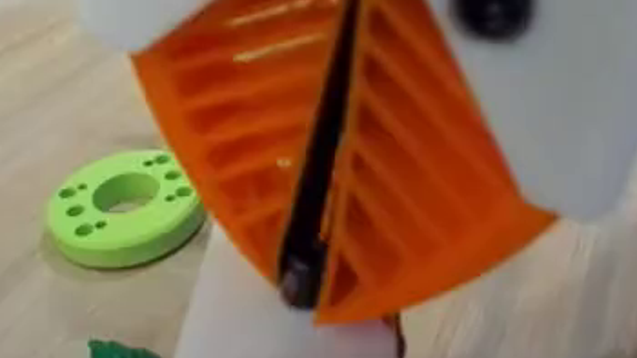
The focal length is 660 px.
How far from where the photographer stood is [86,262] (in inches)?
15.26

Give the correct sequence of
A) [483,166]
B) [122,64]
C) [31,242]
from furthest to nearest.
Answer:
1. [122,64]
2. [31,242]
3. [483,166]

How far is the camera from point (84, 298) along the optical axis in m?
0.38

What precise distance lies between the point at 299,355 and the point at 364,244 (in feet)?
0.10

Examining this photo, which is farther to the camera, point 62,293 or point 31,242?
point 31,242

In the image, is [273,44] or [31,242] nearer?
[273,44]

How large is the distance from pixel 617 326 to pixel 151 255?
257 millimetres

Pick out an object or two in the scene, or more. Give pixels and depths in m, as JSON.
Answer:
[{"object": "holder", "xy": [239, 344], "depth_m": 0.121}]

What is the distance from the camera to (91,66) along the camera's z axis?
0.57 meters

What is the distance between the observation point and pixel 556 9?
92 millimetres

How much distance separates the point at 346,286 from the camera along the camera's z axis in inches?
5.82

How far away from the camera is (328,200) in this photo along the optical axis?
0.15 meters

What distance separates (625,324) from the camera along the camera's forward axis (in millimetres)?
341

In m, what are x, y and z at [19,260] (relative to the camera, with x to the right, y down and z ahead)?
(-0.169, 0.046, 0.402)

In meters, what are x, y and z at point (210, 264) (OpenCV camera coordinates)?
(-0.021, 0.017, 0.138)

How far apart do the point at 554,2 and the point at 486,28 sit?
0.42 inches

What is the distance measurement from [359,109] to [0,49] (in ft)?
1.84

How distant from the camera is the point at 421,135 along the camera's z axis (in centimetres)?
11.9
